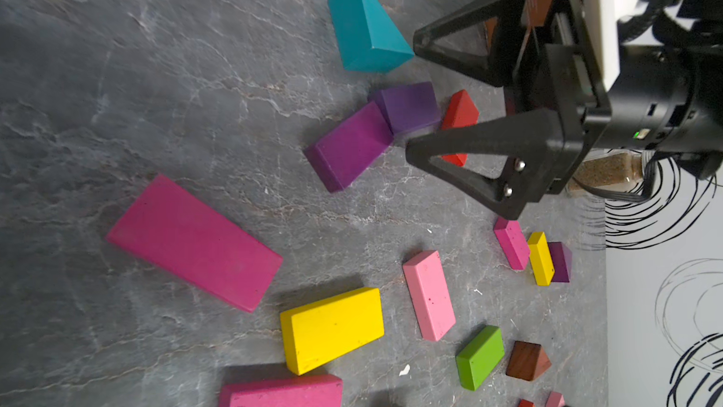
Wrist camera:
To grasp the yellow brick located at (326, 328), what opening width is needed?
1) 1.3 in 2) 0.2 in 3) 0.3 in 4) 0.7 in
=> 1
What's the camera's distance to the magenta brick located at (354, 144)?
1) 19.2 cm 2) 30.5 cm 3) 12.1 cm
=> 1
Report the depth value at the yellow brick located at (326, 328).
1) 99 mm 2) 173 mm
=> 2
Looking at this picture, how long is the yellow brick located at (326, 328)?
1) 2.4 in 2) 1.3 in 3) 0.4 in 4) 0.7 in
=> 1
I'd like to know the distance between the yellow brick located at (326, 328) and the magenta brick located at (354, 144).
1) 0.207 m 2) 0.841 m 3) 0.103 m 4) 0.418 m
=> 3
